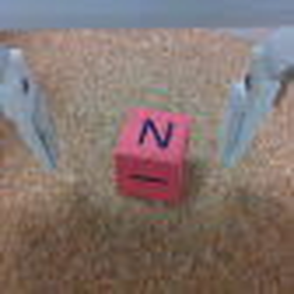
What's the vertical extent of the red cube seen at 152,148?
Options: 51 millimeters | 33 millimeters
33 millimeters
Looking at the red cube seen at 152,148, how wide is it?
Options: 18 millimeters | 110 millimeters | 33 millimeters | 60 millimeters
33 millimeters
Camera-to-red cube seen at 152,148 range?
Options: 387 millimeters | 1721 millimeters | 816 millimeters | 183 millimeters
183 millimeters
